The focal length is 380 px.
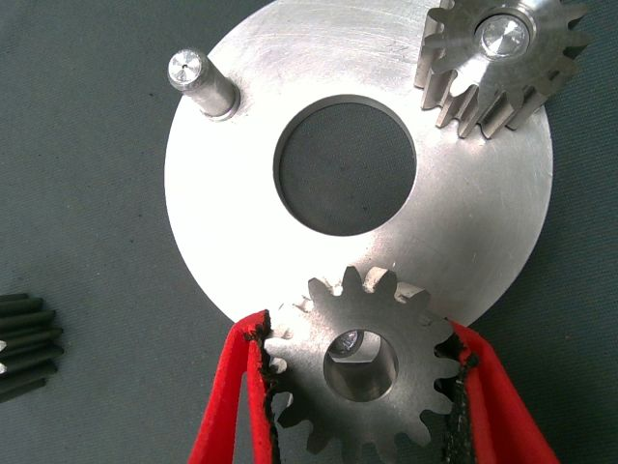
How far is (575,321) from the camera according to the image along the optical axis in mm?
120

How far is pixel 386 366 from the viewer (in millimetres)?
84

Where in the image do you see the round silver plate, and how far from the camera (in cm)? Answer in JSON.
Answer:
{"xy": [232, 193], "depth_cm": 13.3}

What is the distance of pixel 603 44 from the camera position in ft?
0.407

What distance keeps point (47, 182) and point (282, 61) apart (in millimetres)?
109

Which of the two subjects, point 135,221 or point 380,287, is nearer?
point 380,287

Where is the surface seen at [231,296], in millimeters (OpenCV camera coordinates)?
(-29, 21, 131)

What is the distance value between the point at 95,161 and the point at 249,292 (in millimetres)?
86

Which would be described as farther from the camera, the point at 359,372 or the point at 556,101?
the point at 556,101

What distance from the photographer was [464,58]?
0.318 ft

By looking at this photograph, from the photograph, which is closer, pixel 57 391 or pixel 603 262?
pixel 603 262

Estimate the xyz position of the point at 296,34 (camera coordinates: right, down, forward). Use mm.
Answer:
(-6, -70, 130)

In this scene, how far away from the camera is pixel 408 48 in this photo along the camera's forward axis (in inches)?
4.87

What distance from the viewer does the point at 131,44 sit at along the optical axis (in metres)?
0.152

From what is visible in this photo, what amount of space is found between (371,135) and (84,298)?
5.03 inches

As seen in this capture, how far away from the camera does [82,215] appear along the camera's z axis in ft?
0.493

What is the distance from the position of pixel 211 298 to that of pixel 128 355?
1.74 inches

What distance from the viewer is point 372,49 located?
0.126 meters
